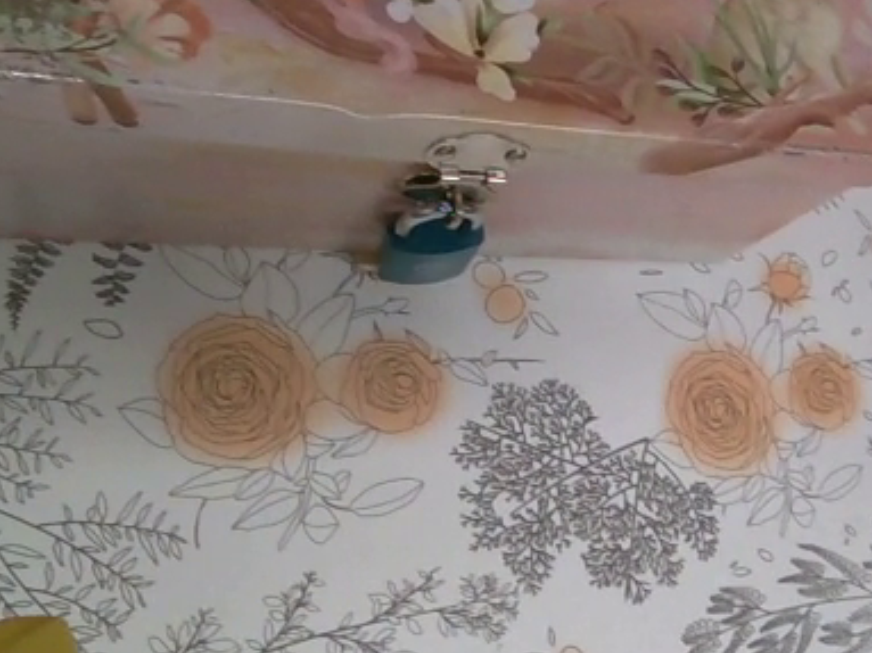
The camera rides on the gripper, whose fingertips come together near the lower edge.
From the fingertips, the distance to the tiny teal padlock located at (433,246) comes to 0.136 metres.
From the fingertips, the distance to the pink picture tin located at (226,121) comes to 0.116 metres.
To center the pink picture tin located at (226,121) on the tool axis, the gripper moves 0.054 metres to the left and 0.034 metres up.
